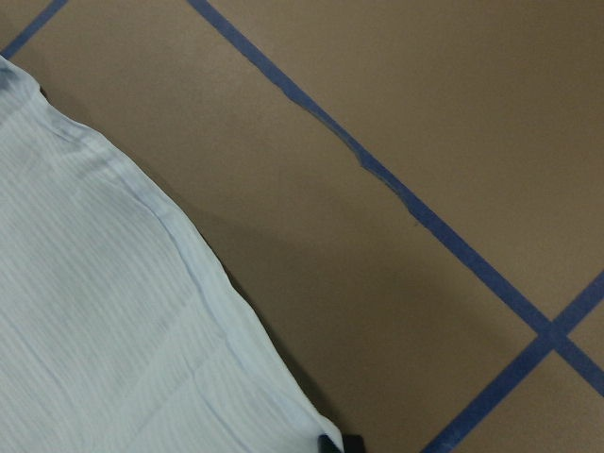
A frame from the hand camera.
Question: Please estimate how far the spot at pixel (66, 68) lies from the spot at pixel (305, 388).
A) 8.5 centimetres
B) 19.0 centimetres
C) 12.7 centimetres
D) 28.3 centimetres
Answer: D) 28.3 centimetres

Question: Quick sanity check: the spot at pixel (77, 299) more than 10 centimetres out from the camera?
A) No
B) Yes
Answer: B) Yes

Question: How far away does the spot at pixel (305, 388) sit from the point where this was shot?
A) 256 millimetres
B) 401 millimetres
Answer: A) 256 millimetres

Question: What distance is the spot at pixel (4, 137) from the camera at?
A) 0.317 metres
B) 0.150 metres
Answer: A) 0.317 metres

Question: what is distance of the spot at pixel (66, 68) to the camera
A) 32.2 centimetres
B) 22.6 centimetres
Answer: A) 32.2 centimetres

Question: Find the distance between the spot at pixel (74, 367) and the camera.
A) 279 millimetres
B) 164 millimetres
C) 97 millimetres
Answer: A) 279 millimetres

